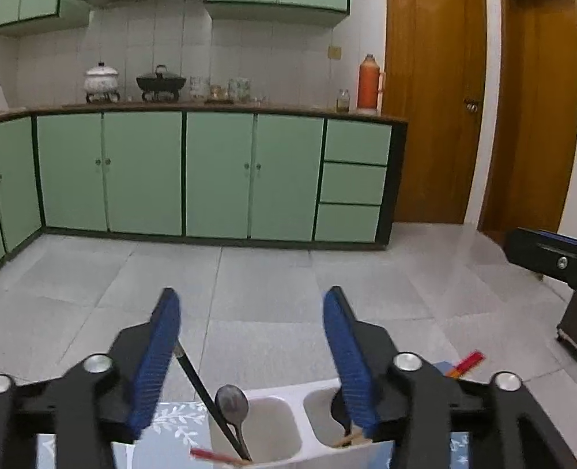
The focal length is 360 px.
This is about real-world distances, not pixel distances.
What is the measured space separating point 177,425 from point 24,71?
2726 millimetres

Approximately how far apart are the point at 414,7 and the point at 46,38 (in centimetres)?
265.5

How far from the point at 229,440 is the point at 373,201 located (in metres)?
1.81

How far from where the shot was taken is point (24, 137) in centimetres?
150.2

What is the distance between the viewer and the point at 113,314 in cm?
128.4

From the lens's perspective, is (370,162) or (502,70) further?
(502,70)

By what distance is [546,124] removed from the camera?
1898mm

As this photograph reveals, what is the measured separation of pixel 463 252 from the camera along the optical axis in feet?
7.12

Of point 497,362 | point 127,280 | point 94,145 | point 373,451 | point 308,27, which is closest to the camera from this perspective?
point 373,451

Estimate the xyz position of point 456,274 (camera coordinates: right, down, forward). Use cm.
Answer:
(97.4, 24.3, 187.5)

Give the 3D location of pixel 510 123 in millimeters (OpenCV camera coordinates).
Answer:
(1747, -803, 2251)

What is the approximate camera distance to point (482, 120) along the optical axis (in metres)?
2.38

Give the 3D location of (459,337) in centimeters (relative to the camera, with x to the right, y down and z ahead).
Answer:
(73.6, 44.8, 134.4)

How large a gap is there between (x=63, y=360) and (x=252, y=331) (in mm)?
719

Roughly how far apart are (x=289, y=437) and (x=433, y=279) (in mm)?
1745

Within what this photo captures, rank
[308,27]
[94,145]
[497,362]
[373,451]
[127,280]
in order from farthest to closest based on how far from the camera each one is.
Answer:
[308,27], [94,145], [127,280], [497,362], [373,451]

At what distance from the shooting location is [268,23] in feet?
6.49

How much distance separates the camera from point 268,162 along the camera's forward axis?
181.1 centimetres

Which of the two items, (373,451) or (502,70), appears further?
(502,70)

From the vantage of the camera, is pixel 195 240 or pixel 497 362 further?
pixel 195 240

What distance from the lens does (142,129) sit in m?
1.67

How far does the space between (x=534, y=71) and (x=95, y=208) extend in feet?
10.25

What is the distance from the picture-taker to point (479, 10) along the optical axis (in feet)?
6.65
